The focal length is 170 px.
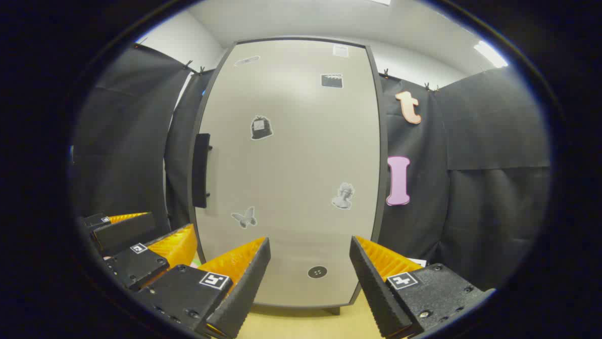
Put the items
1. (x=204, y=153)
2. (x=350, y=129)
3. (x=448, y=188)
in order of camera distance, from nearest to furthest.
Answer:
(x=204, y=153), (x=350, y=129), (x=448, y=188)

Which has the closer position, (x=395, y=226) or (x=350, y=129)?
(x=350, y=129)

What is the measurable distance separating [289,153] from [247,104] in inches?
5.81

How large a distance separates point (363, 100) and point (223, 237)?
17.31 inches

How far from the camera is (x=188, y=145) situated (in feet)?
2.496

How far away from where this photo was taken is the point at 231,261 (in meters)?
0.097

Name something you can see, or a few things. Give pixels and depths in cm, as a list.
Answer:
- handle [201, 169]: 25.8 cm

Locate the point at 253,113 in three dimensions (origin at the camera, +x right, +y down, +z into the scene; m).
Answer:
(-0.094, -0.127, 0.295)

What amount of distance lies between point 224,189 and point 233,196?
0.023 metres

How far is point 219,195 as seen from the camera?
0.960 ft

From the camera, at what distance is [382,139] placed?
29.0cm

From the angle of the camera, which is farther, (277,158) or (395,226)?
(395,226)

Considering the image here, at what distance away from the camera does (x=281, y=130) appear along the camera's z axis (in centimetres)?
29.4

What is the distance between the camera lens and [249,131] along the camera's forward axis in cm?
29.4

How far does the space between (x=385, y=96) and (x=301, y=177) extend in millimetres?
884

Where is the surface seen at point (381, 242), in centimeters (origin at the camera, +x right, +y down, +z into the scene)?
(43.3, 44.7, 72.2)

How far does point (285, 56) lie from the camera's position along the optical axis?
29.9cm

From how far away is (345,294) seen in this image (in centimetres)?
28.5
